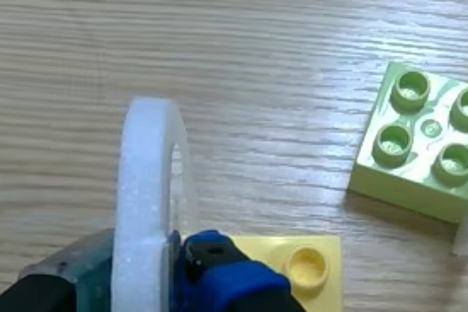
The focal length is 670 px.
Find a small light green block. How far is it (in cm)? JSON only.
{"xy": [431, 128], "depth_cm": 17.6}
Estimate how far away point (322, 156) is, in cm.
20.0
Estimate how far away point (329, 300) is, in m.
0.167
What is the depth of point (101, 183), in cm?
20.0
